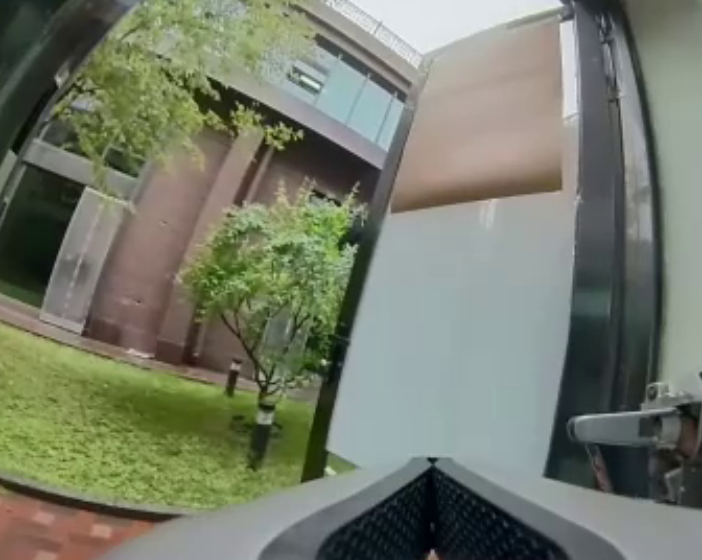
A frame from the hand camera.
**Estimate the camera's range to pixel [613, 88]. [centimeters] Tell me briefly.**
The z-distance from the camera to pixel [613, 88] is 65 cm.

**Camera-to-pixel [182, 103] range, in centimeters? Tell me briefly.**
Looking through the camera, pixel [182, 103] is about 317 cm away.

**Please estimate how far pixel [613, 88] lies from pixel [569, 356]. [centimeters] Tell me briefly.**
The distance from pixel [613, 88] to pixel [569, 356] is 80 cm.

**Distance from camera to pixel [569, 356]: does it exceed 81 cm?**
No.

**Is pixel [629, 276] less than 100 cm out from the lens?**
Yes.

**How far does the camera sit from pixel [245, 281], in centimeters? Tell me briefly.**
Seen from the camera, pixel [245, 281] lies at a depth of 321 cm.

